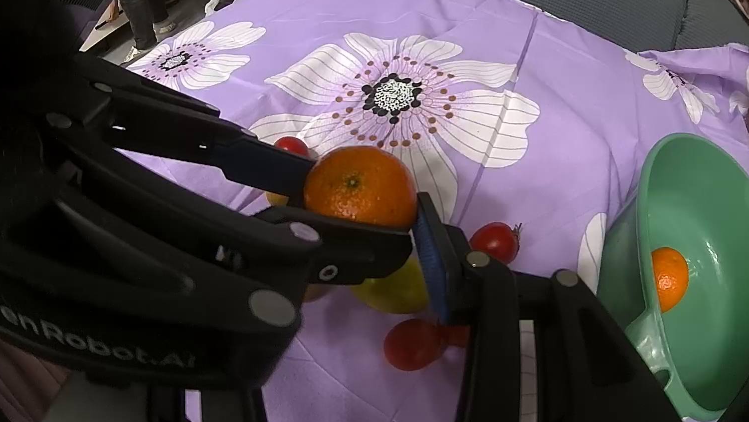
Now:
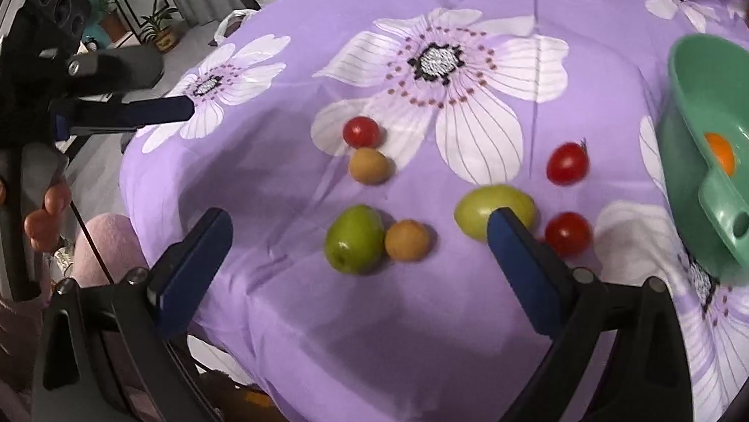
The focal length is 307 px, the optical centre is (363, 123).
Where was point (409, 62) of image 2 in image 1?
[364, 88]
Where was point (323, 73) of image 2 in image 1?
[274, 80]
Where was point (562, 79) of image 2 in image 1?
[520, 146]
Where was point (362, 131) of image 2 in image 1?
[289, 153]
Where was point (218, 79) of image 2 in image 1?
[186, 57]
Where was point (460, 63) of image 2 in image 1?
[416, 102]
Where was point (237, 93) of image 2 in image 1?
[197, 77]
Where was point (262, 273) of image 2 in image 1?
hidden
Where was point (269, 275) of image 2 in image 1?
hidden
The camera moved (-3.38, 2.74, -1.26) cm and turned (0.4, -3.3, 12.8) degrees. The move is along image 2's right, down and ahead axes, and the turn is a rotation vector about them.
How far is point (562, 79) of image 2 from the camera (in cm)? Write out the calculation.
Match in image 1: (520, 146)
Lens distortion: too large to triangulate
Depth by eye ~ 21.1 cm
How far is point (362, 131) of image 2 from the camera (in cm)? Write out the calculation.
Match in image 1: (289, 153)
Lens distortion: small
Without the rotation = (289, 153) rotated by (-0.4, 3.3, -12.8) degrees = (316, 168)
Shift in x = 316 - 362 = -46 px
Pixels from centre = 316 - 363 = -47 px
Depth = (focal length * move right - pixels from centre * move ahead) / shift = (307 * (-3.38) - (-47) * (-1.26)) / (-46) = (-1037.66 - 59.22) / (-46) = -1096.88 / (-46) = 23.8 cm
